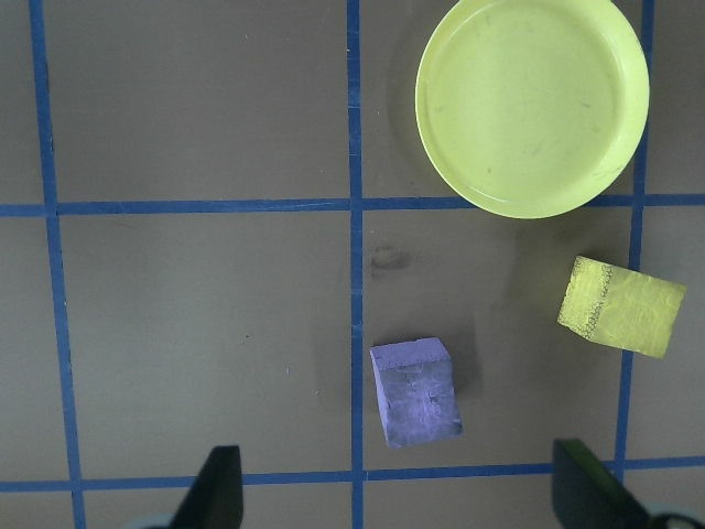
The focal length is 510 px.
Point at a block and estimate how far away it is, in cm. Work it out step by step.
Pixel: (416, 405)
Edge pixels: (407, 342), (424, 442)
Apparent size = sqrt((424 - 407)**2 + (442 - 342)**2) = 101 px
Physical size ~ 7.8 cm
Distance = focal length * physical size / apparent size = 510 * 7.8 / 101 = 39.4 cm
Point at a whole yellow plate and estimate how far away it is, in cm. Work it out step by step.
Pixel: (532, 87)
Edge pixels: (415, 109), (647, 109)
Apparent size = 647 - 415 = 232 px
Physical size ~ 18.1 cm
Distance = focal length * physical size / apparent size = 510 * 18.1 / 232 = 39.8 cm
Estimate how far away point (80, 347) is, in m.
0.419
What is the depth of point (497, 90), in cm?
40.3
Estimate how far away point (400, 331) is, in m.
0.430
